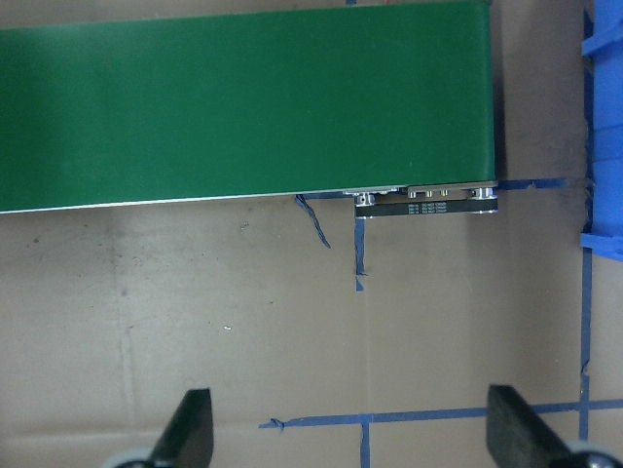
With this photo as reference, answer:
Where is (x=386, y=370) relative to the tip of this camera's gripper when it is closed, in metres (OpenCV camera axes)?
(0.066, 0.088, 0.322)

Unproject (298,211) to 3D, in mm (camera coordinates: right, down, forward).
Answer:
(-16, -24, 464)

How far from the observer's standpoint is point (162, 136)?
0.387m

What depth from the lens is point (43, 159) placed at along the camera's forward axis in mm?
388

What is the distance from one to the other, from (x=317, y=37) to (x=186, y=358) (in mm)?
340

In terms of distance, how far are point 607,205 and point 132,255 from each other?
18.78 inches

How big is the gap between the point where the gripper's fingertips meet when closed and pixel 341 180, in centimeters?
25.3

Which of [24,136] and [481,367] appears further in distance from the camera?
[481,367]

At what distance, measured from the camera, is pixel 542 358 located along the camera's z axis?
1.588 feet

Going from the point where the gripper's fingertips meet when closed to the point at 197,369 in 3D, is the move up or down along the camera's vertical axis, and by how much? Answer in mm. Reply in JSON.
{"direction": "down", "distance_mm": 85}

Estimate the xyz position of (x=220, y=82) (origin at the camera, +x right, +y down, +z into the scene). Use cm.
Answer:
(-7.9, -12.9, 38.4)

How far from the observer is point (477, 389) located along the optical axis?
1.594 feet

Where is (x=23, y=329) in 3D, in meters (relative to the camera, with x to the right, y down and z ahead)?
(-0.301, 0.099, 0.469)

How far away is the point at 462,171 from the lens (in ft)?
1.281

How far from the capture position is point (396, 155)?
39.0cm

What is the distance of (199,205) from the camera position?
1.512 ft

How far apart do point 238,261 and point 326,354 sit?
0.443 feet

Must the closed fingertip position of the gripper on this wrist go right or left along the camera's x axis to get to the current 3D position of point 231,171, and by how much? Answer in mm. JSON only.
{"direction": "left", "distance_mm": 83}

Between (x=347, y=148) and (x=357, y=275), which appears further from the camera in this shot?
(x=357, y=275)

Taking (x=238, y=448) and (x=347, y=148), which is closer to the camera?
(x=347, y=148)

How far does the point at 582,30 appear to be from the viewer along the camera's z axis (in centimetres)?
45.1

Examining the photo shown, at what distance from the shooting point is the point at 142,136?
387 mm

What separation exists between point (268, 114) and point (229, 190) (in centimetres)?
7.3

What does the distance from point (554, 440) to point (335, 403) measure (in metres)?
0.396

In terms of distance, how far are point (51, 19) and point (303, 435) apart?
1.619ft
